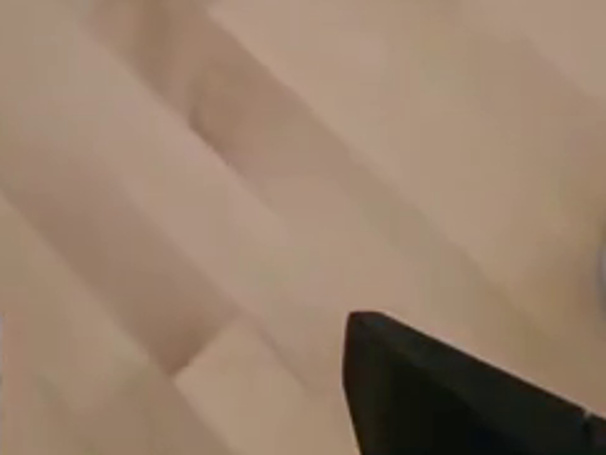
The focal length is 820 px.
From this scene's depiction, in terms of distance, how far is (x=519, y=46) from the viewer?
1.378ft

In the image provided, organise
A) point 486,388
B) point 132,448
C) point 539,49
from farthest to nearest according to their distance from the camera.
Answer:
1. point 539,49
2. point 132,448
3. point 486,388

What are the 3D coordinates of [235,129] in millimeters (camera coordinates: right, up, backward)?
(-35, 49, -410)

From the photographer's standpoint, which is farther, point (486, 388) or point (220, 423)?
point (220, 423)

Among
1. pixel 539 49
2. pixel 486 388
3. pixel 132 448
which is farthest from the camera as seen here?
pixel 539 49

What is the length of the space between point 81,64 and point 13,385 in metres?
0.169

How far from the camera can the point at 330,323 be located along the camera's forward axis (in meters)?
0.396

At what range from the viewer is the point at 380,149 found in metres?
0.410

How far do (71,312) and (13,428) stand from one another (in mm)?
63

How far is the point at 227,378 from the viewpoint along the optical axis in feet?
1.281

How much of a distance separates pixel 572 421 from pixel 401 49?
0.352 m

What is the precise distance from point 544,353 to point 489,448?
33.0 centimetres

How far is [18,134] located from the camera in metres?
0.405

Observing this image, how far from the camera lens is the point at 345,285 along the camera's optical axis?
1.310ft

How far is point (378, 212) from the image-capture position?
405 millimetres

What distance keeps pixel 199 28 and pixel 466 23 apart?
0.422 ft

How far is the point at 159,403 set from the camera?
15.24 inches

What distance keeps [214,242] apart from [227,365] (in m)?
0.059

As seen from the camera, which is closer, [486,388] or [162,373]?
[486,388]

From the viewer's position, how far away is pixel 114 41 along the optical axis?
415 mm

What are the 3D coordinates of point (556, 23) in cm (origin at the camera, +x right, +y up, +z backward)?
(11.5, 9.6, -42.2)

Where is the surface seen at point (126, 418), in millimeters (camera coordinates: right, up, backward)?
(-84, -92, -385)
